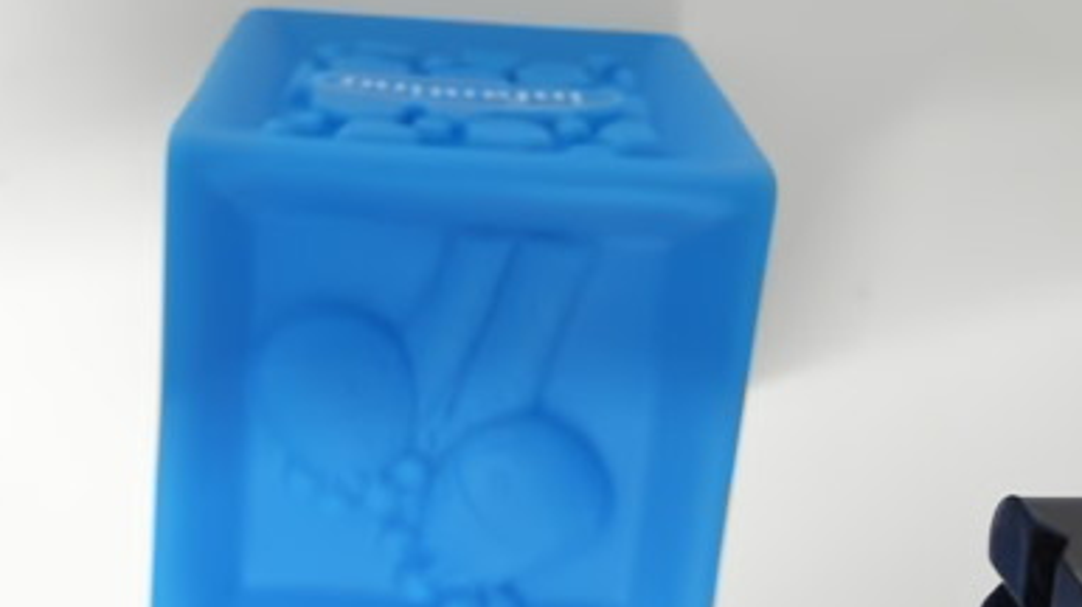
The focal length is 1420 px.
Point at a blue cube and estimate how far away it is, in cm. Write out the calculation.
Location: (470, 245)
Edge pixels: (167, 335), (744, 372)
Size in the image = sqrt((744 - 167)^2 + (372 - 335)^2) = 578 px
True size ≈ 5.2 cm
Depth = focal length * true size / size in the image = 1420 * 5.2 / 578 = 12.8 cm
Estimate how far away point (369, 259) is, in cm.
12.7
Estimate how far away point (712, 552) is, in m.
0.13
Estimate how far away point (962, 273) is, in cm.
18.0
